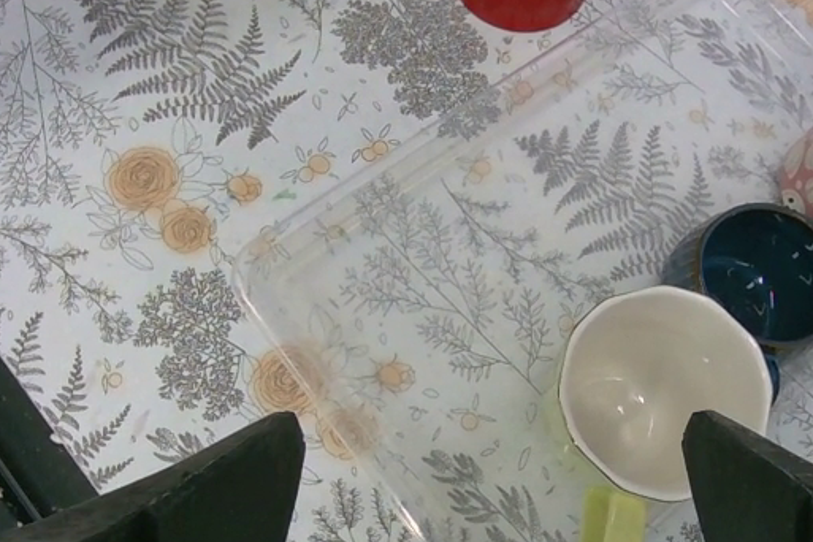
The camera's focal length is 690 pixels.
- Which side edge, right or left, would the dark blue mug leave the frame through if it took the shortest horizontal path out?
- right
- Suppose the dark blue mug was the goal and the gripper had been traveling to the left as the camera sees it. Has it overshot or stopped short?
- overshot
